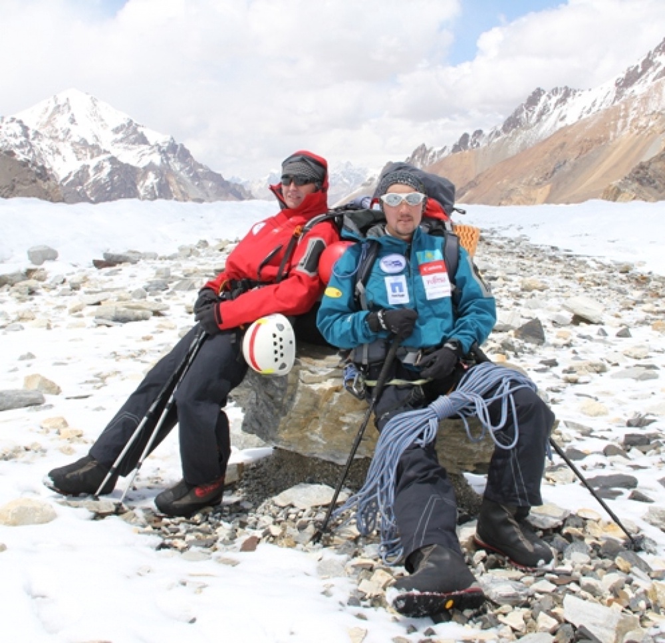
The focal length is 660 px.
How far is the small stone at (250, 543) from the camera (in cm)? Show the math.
Edge pixels: (239, 551), (260, 538)
True size ≈ 14.3 cm
Apparent size = √((260 − 239)² + (551 − 538)²) = 25 px
Depth = focal length × true size / apparent size = 660 × 14.3 / 25 = 377.5 cm
